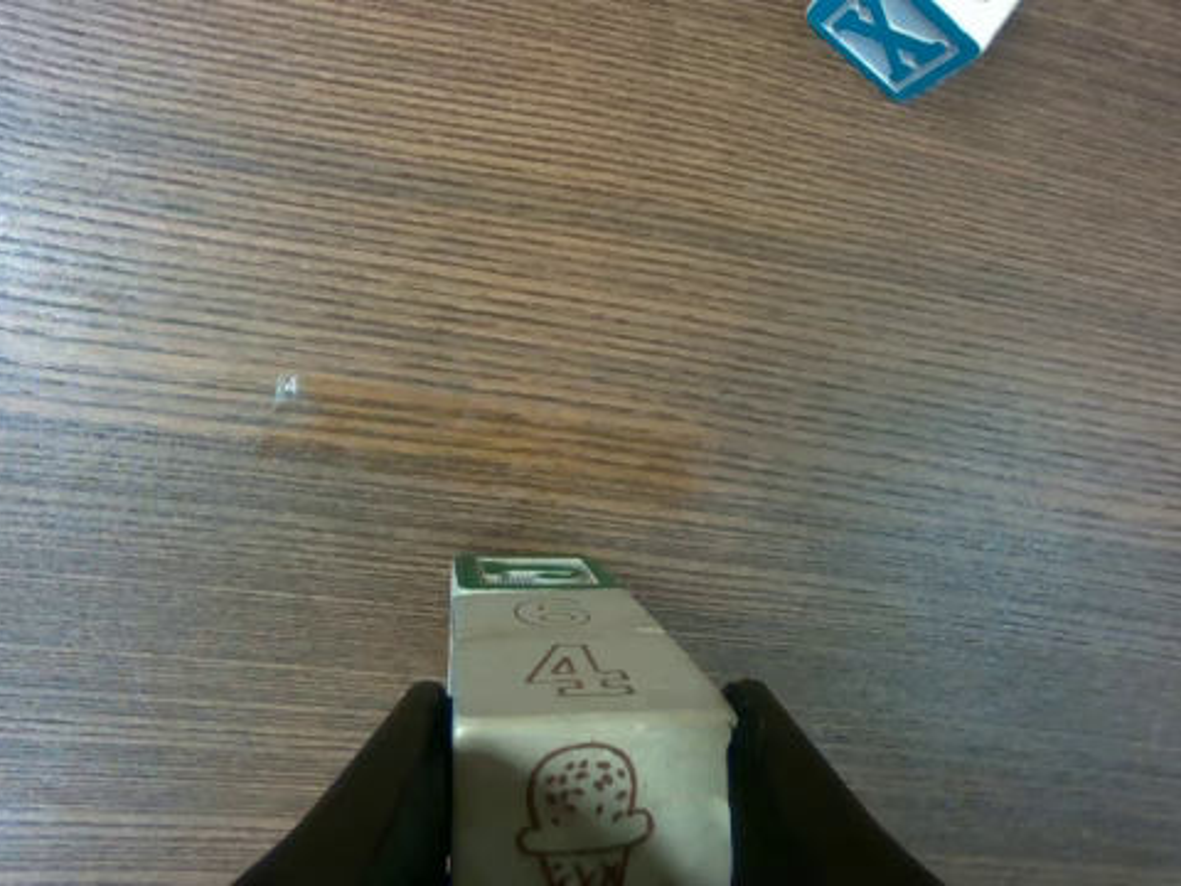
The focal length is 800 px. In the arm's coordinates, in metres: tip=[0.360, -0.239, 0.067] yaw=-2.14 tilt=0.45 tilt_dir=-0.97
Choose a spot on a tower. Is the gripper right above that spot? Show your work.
Tower: pixel (572, 764)
Spot straight below the gripper: (584, 727)
Gap right in the image ≈ -0.003 m
Gap up in the image ≈ 0.001 m
Image right, in the arm's axes = (cos(yaw), sin(yaw)) = (cos(-2.14), sin(-2.14)) = (-0.539, -0.842)
Image up, in the arm's axes = (-sin(yaw), cos(yaw)) = (0.842, -0.539)
Move = gap right · image right + gap up · image up = -0.003 · (-0.539, -0.842) + 0.001 · (0.842, -0.539) = (0.002, 0.002) m
Target = tip + move = (0.360, -0.239) + (0.002, 0.002) = (0.362, -0.237) m
Distance to move = √(0.002² + 0.002²) = 0.003 m
Lined up (within 0.02 m)? 0.003 < 0.02, so yes
